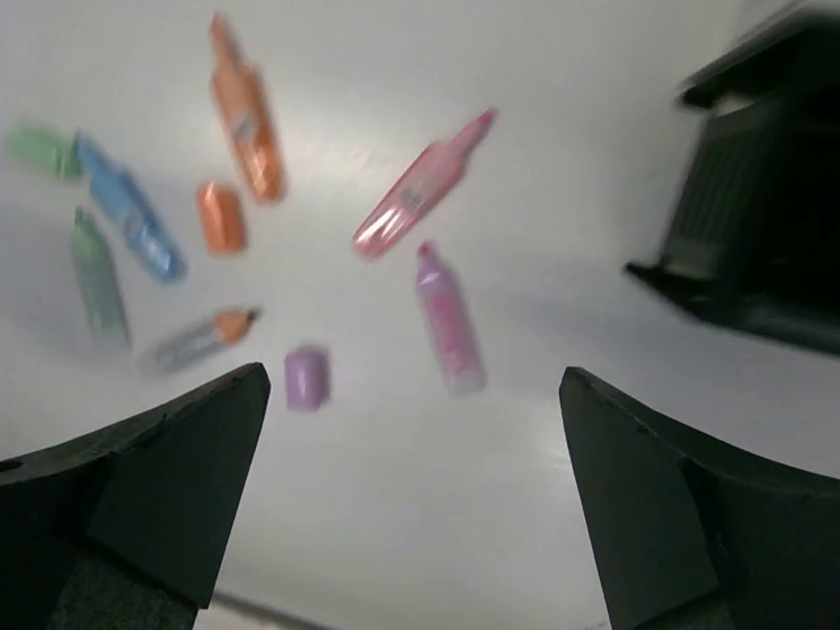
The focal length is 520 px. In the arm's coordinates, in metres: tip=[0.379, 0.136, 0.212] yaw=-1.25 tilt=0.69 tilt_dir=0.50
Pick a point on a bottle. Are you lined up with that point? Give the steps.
Bottle: pixel (439, 169)
Going straight down, the gripper lands at: (467, 284)
Error right in the picture ≈ -0.017 m
Error up in the picture ≈ 0.072 m
Picture right, in the arm's axes = (cos(yaw), sin(yaw)) = (cos(-1.25), sin(-1.25)) = (0.315, -0.949)
Picture up, in the arm's axes = (-sin(yaw), cos(yaw)) = (0.949, 0.315)
Move = error right × picture right + error up × picture up = -0.017 × (0.315, -0.949) + 0.072 × (0.949, 0.315) = (0.063, 0.039) m
Target = tip + move = (0.379, 0.136) + (0.063, 0.039) = (0.442, 0.175) m
Length of the move = √(0.063² + 0.039²) = 0.074 m
Lined up (within 0.02 m)? 0.074 ≥ 0.02, so no
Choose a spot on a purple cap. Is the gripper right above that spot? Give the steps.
Purple cap: pixel (307, 377)
Going straight down, the gripper lands at: (467, 284)
Error right in the picture ≈ -0.108 m
Error up in the picture ≈ -0.065 m
Picture right, in the arm's axes = (cos(yaw), sin(yaw)) = (cos(-1.25), sin(-1.25)) = (0.315, -0.949)
Picture up, in the arm's axes = (-sin(yaw), cos(yaw)) = (0.949, 0.315)
Move = error right × picture right + error up × picture up = -0.108 × (0.315, -0.949) + (-0.065) × (0.949, 0.315) = (-0.096, 0.082) m
Target = tip + move = (0.379, 0.136) + (-0.096, 0.082) = (0.283, 0.218) m
Length of the move = √((-0.096)² + 0.082²) = 0.126 m
Lined up (within 0.02 m)? 0.126 ≥ 0.02, so no
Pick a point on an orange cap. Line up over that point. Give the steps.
Orange cap: pixel (223, 223)
Going straight down, the gripper lands at: (467, 284)
Error right in the picture ≈ -0.162 m
Error up in the picture ≈ 0.039 m
Picture right, in the arm's axes = (cos(yaw), sin(yaw)) = (cos(-1.25), sin(-1.25)) = (0.315, -0.949)
Picture up, in the arm's axes = (-sin(yaw), cos(yaw)) = (0.949, 0.315)
Move = error right × picture right + error up × picture up = -0.162 × (0.315, -0.949) + 0.039 × (0.949, 0.315) = (-0.014, 0.166) m
Target = tip + move = (0.379, 0.136) + (-0.014, 0.166) = (0.365, 0.302) m
Length of the move = √((-0.014)² + 0.166²) = 0.167 m
Lined up before the move (within 0.02 m)? 0.167 ≥ 0.02, so no
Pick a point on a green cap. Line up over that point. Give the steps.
Green cap: pixel (42, 150)
Going straight down, the gripper lands at: (467, 284)
Error right in the picture ≈ -0.298 m
Error up in the picture ≈ 0.090 m
Picture right, in the arm's axes = (cos(yaw), sin(yaw)) = (cos(-1.25), sin(-1.25)) = (0.315, -0.949)
Picture up, in the arm's axes = (-sin(yaw), cos(yaw)) = (0.949, 0.315)
Move = error right × picture right + error up × picture up = -0.298 × (0.315, -0.949) + 0.090 × (0.949, 0.315) = (-0.008, 0.311) m
Target = tip + move = (0.379, 0.136) + (-0.008, 0.311) = (0.371, 0.447) m
Length of the move = √((-0.008)² + 0.311²) = 0.311 m
Lined up before the move (within 0.02 m)? 0.311 ≥ 0.02, so no
